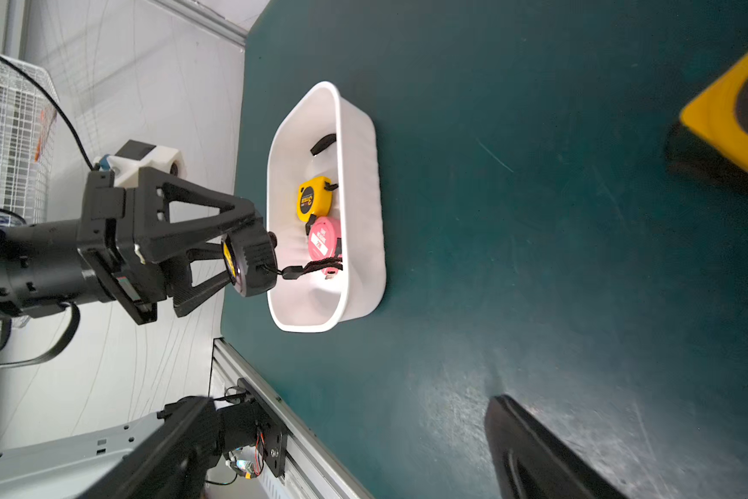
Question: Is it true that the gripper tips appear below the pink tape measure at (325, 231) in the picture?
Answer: Yes.

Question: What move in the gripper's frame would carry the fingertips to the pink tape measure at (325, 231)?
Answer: Left 0.023 meters; down 0.050 meters; forward 0.267 meters.

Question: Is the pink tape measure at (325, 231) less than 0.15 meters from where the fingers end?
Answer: No.

